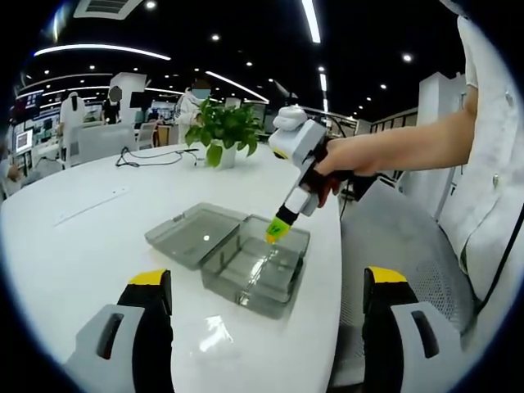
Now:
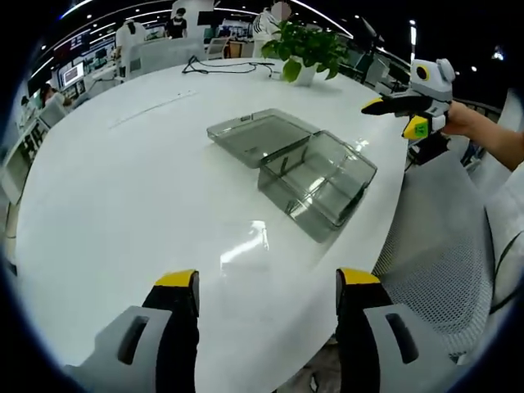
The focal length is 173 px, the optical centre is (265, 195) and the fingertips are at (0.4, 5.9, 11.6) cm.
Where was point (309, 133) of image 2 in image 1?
[238, 221]
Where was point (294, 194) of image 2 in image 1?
[237, 286]
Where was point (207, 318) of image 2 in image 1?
out of view
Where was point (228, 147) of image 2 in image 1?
[166, 252]
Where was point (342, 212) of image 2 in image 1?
[289, 284]
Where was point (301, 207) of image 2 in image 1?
[248, 296]
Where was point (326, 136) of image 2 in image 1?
[255, 219]
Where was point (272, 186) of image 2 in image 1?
[215, 283]
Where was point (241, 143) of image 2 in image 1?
[179, 245]
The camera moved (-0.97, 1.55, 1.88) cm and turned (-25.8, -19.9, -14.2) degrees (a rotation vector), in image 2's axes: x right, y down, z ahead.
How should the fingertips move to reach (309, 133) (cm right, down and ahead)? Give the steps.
Same point in image 1: (238, 221)
Lens distortion: small
With the camera's turn undone = (238, 221) rotated by (25.8, 19.9, 14.2) degrees = (304, 141)
Shift in y = 141 - 133 = 8 px, too small to triangulate
Depth by eye ≈ 29.4 cm
Right of the camera ≈ 7.9 cm
Down from the camera ≈ -11.4 cm
Offset = (right, down, depth) - fingertips = (7.9, -11.4, 29.4) - (0.4, 5.9, 11.6) = (7.5, -17.3, 17.8) cm
If I closed now, would that point be between the fingertips? no
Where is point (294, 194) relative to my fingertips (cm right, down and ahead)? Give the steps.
Same point in image 1: (237, 286)
Lens distortion: too large to triangulate
Depth by eye ≈ 17.7 cm
Right of the camera = (x - centre x) * depth / focal length = (294 - 265) * 17.7 / 173 = 3.0 cm
Down from the camera = (y - centre y) * depth / focal length = (194 - 195) * 17.7 / 173 = -0.1 cm
Offset = (right, down, depth) - fingertips = (3.0, -0.1, 17.7) - (0.4, 5.9, 11.6) = (2.6, -6.0, 6.1) cm
If I closed now, would that point be between the fingertips? no
